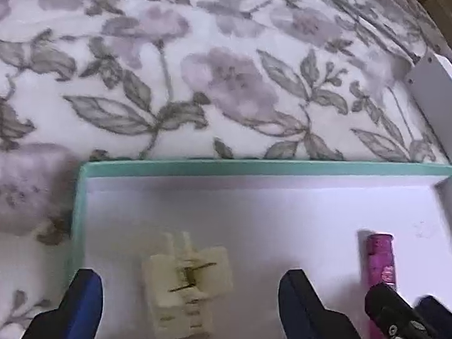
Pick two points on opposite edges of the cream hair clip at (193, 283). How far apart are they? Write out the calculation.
Physical size ≈ 3.7 cm
Opposite edges: (145, 292), (231, 277)
Size in pixels = √((231 - 145)² + (292 - 277)²) = 87 px
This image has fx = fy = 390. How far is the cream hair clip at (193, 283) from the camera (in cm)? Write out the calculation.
Depth = focal length · physical size / size in pixels = 390 · 3.7 / 87 = 16.6 cm
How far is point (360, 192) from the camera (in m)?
0.248
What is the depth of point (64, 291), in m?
0.185
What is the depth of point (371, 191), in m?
0.251
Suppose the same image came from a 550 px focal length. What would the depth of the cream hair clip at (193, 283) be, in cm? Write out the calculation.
Depth = focal length · physical size / size in pixels = 550 · 3.7 / 87 = 23.4 cm
